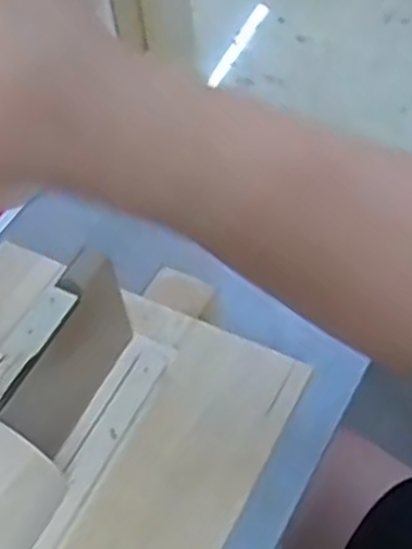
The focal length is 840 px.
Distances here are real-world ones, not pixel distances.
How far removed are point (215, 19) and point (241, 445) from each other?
39.1cm

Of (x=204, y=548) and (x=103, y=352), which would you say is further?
(x=103, y=352)

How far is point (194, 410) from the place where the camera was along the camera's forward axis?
44.3cm

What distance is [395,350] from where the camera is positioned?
0.954 feet

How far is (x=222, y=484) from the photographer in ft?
1.40

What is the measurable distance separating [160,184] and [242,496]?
0.23 m

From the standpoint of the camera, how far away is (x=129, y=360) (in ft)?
1.50

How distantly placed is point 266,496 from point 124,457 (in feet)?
0.25

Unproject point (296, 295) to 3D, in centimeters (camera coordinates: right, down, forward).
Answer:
(3.0, 0.7, 27.8)

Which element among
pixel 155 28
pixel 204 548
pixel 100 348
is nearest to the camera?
pixel 204 548

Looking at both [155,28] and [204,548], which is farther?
[155,28]

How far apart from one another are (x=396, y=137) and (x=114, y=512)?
1.121 ft

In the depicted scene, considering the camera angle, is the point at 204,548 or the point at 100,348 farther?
the point at 100,348

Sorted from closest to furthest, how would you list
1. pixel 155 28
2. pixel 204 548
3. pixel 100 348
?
pixel 204 548
pixel 100 348
pixel 155 28

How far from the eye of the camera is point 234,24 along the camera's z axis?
0.68 meters

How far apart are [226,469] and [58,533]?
88 mm

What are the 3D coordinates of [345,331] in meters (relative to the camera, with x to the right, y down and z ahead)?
(0.048, 0.019, 0.289)

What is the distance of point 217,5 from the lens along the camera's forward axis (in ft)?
2.29

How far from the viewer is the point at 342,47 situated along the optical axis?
25.70 inches

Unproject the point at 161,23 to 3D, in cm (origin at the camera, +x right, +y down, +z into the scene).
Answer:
(-3.2, -18.3, 61.3)

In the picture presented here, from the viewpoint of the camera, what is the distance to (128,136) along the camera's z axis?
0.737 feet

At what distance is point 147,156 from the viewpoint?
9.05 inches

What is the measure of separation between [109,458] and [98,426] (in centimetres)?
1.7
